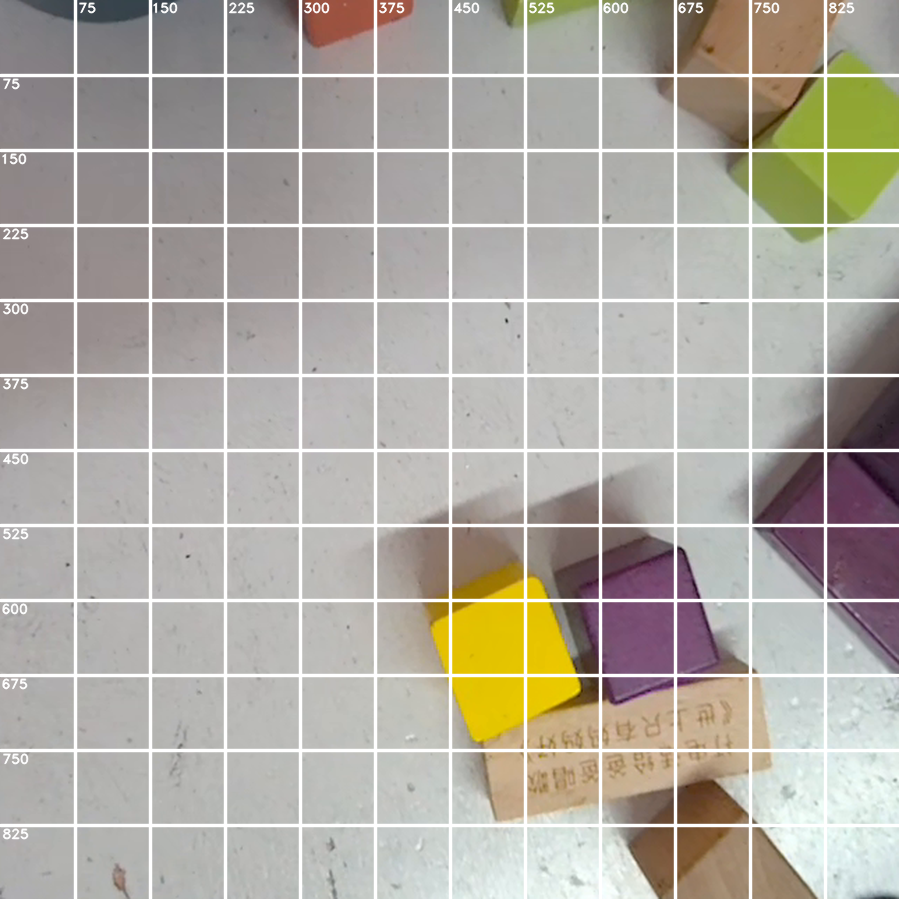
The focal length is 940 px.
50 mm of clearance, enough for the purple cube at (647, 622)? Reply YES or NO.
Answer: YES.
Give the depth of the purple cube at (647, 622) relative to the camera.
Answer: 227 mm.
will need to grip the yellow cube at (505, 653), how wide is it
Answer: 30 mm.
